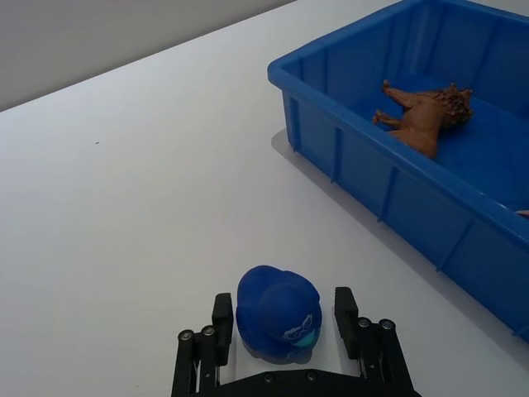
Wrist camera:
How far away from the viewer does the blue doll sit? Measure in cm. Digits only. -> 15.0
Does a 6.8 centimeters opening suffice to grasp the blue doll across its width? Yes or no? -> yes
